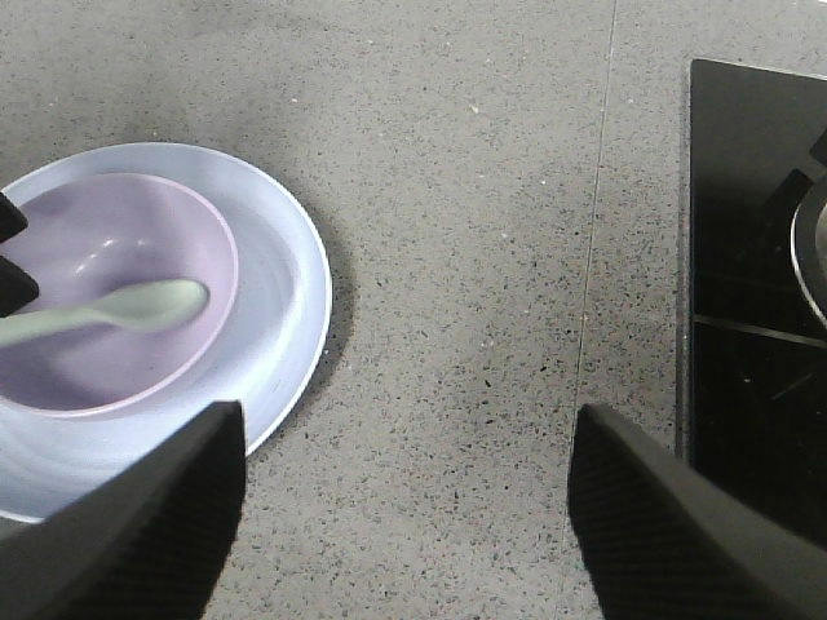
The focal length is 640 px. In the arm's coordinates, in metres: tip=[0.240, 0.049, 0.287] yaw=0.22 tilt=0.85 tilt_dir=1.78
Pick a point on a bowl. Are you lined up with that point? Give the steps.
Bowl: at (105, 233)
Where the gripper would land if it went straight down: (400, 550)
Gap right in the image ≈ -0.169 m
Gap up in the image ≈ 0.165 m
Image right, in the arm's axes = (cos(yaw), sin(yaw)) = (cos(0.22), sin(0.22)) = (0.976, 0.218)
Image up, in the arm's axes = (-sin(yaw), cos(yaw)) = (-0.218, 0.976)
Move = gap right × image right + gap up × image up = -0.169 × (0.976, 0.218) + 0.165 × (-0.218, 0.976) = (-0.201, 0.124) m
Goal = tip + move = (0.240, 0.049) + (-0.201, 0.124) = (0.039, 0.173) m
Distance to move = √((-0.201)² + 0.124²) = 0.236 m
Lined up (within 0.02 m)? 0.236 ≥ 0.02, so no
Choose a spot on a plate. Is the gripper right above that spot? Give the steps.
Plate: at (260, 362)
Where the gripper would land if it went straight down: (400, 550)
Gap right in the image ≈ -0.076 m
Gap up in the image ≈ 0.093 m
Image right, in the arm's axes = (cos(yaw), sin(yaw)) = (cos(0.22), sin(0.22)) = (0.976, 0.218)
Image up, in the arm's axes = (-sin(yaw), cos(yaw)) = (-0.218, 0.976)
Move = gap right × image right + gap up × image up = -0.076 × (0.976, 0.218) + 0.093 × (-0.218, 0.976) = (-0.094, 0.074) m
Goal = tip + move = (0.240, 0.049) + (-0.094, 0.074) = (0.146, 0.123) m
Distance to move = √((-0.094)² + 0.074²) = 0.120 m
Lined up (within 0.02 m)? 0.120 ≥ 0.02, so no
